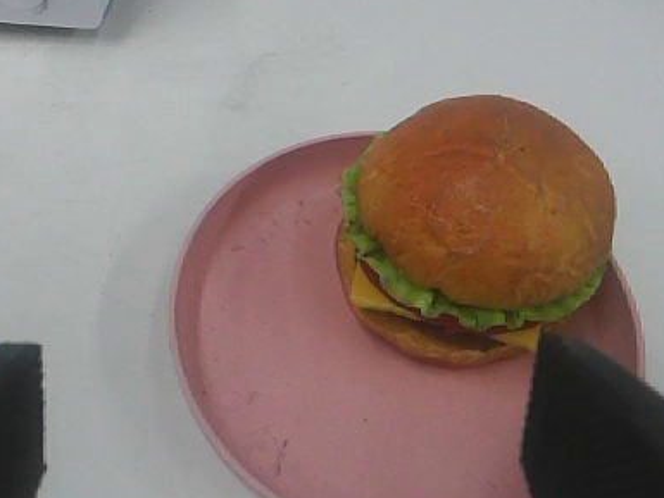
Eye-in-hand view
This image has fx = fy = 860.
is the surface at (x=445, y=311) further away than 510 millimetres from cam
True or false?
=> false
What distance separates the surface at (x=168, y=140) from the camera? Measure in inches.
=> approx. 18.9 inches
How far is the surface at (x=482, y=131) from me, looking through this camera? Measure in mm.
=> approx. 346 millimetres
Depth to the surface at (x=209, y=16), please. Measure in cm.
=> approx. 55.0 centimetres
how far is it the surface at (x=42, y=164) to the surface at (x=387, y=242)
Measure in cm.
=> approx. 21.5 centimetres
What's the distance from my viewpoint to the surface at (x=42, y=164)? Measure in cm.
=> approx. 46.2 centimetres
